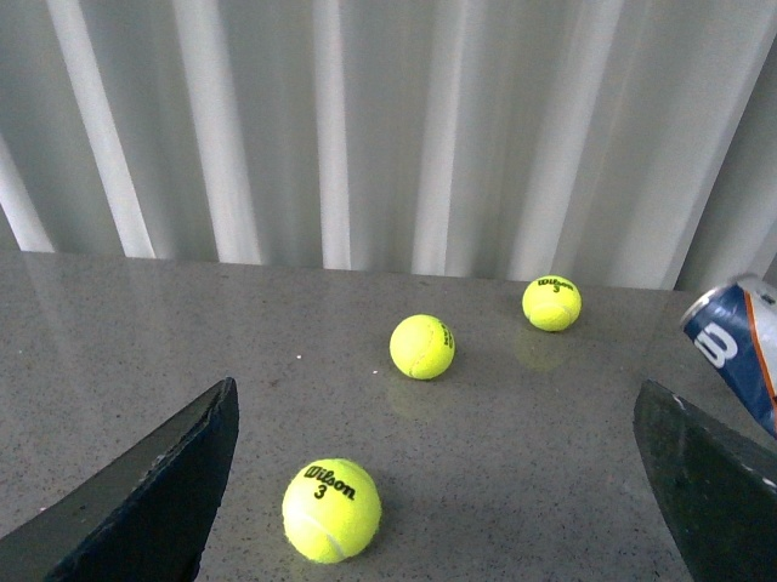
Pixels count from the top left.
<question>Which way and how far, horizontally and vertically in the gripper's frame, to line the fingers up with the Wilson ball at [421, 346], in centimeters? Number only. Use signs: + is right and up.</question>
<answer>2.5, -21.2</answer>
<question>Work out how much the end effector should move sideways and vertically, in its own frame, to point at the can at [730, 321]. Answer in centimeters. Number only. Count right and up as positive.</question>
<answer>25.5, -13.2</answer>
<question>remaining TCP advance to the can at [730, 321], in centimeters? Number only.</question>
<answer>23.3</answer>
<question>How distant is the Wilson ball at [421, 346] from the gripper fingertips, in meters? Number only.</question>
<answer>0.380</answer>
